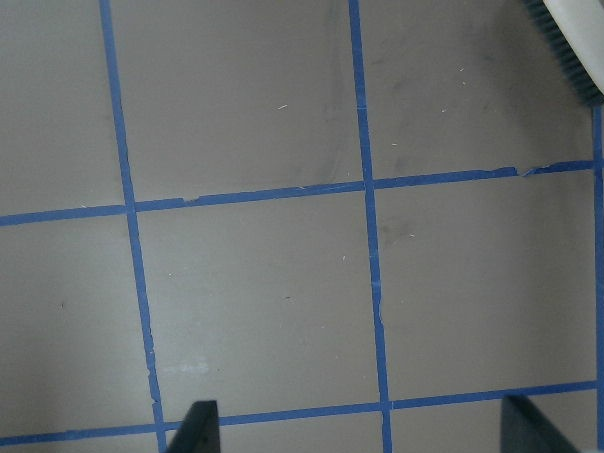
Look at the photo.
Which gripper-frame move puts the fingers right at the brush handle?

21.7cm to the right; 22.6cm up; 27.5cm forward

